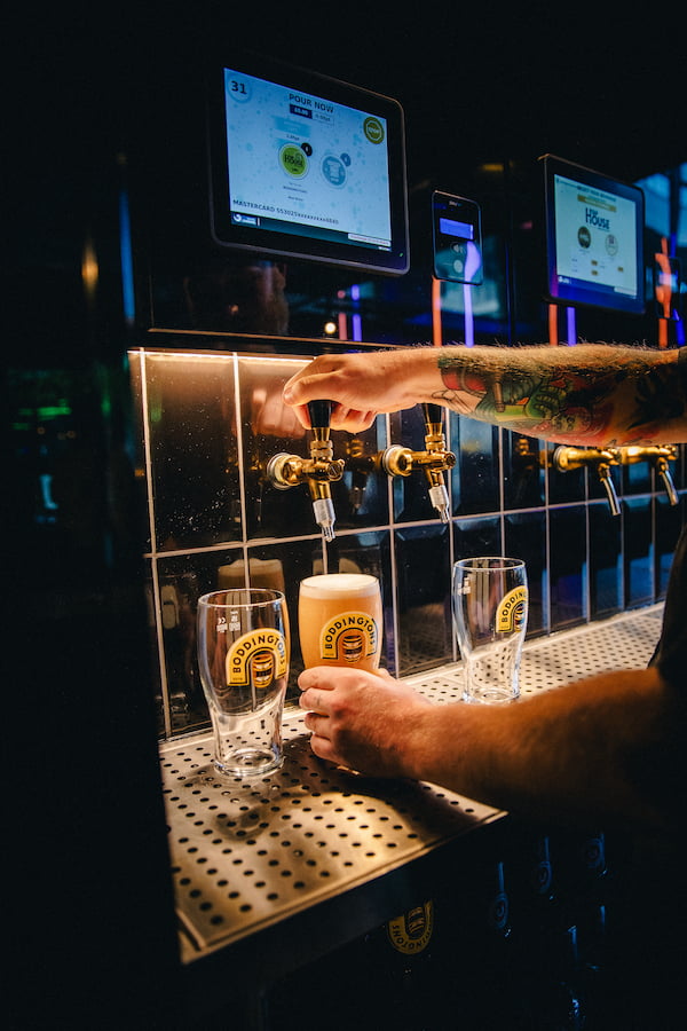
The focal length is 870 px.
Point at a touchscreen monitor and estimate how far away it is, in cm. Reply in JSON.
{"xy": [307, 166], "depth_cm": 91.2}
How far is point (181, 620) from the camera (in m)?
0.886
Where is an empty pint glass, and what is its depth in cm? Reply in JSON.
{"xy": [244, 677], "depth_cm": 75.1}
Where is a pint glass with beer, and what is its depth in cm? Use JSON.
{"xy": [340, 620], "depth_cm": 81.3}
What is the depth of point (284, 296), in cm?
92.5
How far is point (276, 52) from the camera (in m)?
0.909
